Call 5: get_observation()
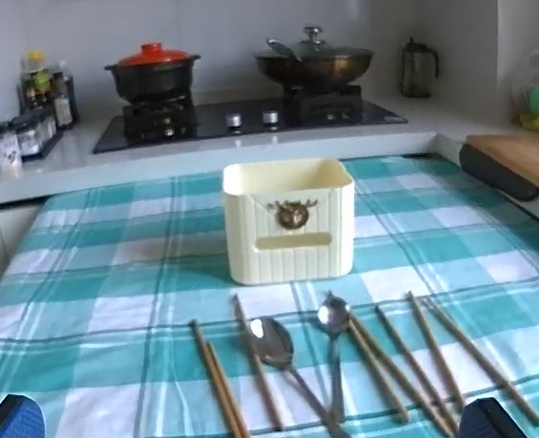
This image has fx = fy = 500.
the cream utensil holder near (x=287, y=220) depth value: 0.608m.
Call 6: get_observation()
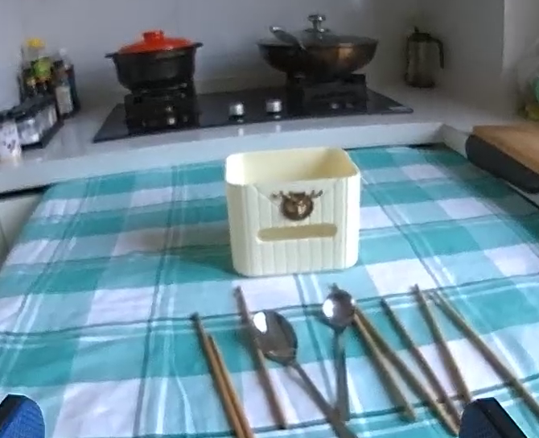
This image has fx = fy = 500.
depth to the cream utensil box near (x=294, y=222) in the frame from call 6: 0.600m.
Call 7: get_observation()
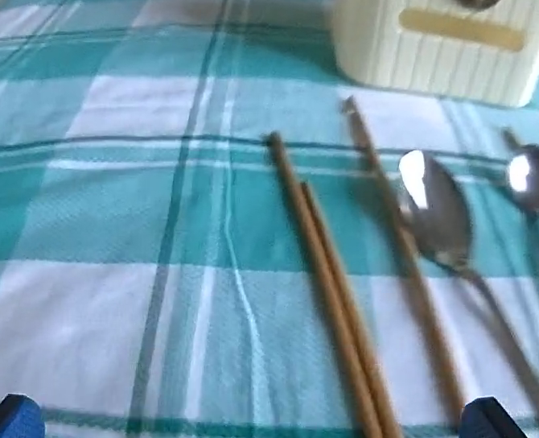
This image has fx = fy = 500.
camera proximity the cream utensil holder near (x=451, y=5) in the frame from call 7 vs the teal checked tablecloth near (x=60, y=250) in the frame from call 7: The teal checked tablecloth.
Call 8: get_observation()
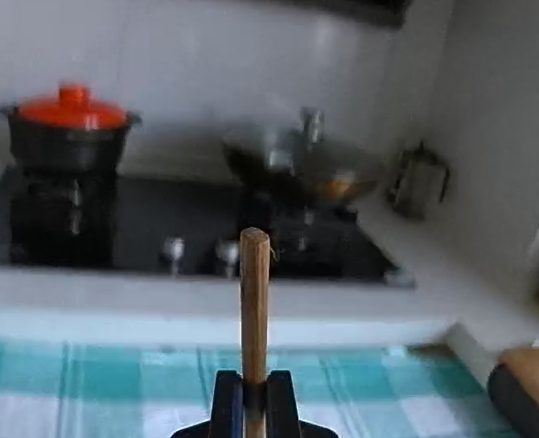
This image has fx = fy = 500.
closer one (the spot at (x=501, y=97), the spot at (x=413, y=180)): The spot at (x=501, y=97).
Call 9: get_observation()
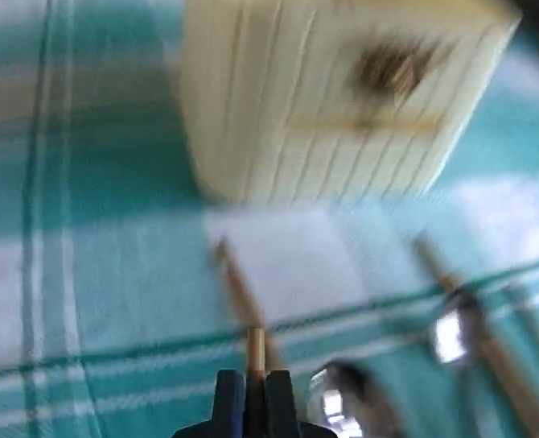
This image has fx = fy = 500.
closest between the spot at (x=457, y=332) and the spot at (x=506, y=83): The spot at (x=457, y=332).
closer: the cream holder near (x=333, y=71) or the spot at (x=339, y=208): The cream holder near (x=333, y=71).
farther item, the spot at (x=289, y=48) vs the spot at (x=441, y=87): The spot at (x=441, y=87).
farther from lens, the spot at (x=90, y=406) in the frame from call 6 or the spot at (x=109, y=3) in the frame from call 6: The spot at (x=109, y=3) in the frame from call 6.
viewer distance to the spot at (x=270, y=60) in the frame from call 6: 1.254m.
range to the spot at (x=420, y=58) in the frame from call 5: 1.479m.
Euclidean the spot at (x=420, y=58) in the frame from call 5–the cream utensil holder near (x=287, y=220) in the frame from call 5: 1.112m.
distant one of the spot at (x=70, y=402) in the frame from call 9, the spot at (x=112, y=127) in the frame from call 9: The spot at (x=112, y=127) in the frame from call 9.
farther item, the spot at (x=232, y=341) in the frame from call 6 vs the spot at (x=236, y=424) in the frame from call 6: The spot at (x=232, y=341) in the frame from call 6.
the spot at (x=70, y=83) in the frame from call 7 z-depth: 0.343m.
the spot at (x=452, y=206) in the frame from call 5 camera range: 0.847m.
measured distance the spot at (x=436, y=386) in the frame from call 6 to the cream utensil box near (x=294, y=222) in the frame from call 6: 0.261m.
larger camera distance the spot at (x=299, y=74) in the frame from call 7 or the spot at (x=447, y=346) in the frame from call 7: The spot at (x=299, y=74) in the frame from call 7.
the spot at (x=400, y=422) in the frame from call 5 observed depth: 0.408m.
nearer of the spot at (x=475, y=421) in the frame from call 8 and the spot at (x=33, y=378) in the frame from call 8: The spot at (x=33, y=378) in the frame from call 8.
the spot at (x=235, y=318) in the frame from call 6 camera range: 0.552m.
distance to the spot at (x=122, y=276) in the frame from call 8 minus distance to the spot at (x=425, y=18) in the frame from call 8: -0.486m.
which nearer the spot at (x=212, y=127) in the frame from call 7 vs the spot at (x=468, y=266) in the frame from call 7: The spot at (x=468, y=266) in the frame from call 7.
